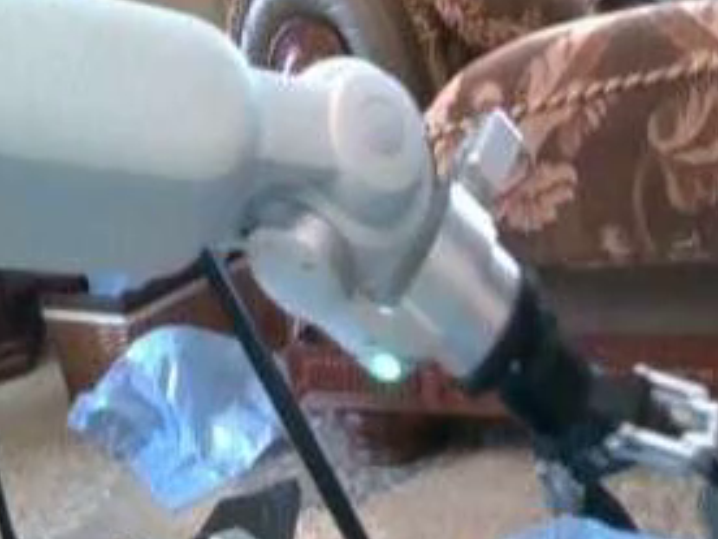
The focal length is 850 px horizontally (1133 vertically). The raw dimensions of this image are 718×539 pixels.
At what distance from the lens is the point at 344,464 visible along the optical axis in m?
1.390

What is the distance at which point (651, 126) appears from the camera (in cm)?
93.0

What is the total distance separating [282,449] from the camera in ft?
4.897

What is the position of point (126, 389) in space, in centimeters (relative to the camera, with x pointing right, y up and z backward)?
(-42.2, -16.3, -161.9)

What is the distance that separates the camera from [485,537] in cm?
111.7

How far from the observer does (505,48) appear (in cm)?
109.2

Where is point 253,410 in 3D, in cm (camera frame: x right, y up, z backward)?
(-18.3, -18.7, -155.5)

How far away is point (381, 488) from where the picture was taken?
1.295 meters

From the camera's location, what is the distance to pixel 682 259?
0.940 metres

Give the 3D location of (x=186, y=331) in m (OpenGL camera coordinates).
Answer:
(-0.312, -0.084, -1.606)

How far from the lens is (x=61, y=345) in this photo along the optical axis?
1763 millimetres

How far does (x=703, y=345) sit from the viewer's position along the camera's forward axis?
1015mm
